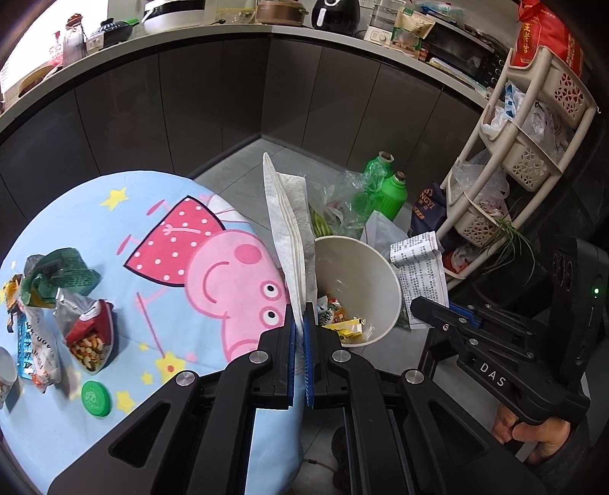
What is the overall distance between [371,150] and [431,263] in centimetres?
115.4

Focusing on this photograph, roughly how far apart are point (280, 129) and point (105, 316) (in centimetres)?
144.1

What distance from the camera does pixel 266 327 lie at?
210 mm

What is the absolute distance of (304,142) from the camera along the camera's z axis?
1313 millimetres

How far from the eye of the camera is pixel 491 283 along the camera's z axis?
2.081 ft

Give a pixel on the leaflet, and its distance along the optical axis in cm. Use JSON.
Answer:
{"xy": [418, 270], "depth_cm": 17.5}

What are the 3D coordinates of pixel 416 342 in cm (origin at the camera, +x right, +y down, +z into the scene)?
(47.5, 34.9, 81.3)

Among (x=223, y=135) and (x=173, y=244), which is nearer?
(x=173, y=244)

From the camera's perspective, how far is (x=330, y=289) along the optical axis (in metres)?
0.526

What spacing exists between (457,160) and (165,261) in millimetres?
1011

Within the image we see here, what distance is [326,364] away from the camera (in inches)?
3.02

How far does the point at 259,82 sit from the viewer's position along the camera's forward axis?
1.060m

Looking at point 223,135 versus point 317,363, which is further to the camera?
point 223,135

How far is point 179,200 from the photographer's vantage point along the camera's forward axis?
0.917 feet

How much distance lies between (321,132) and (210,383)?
1369 mm

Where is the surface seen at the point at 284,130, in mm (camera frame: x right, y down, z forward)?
(-86, -784, 1311)

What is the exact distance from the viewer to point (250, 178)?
119.0 cm

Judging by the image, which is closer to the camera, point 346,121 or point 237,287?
point 237,287
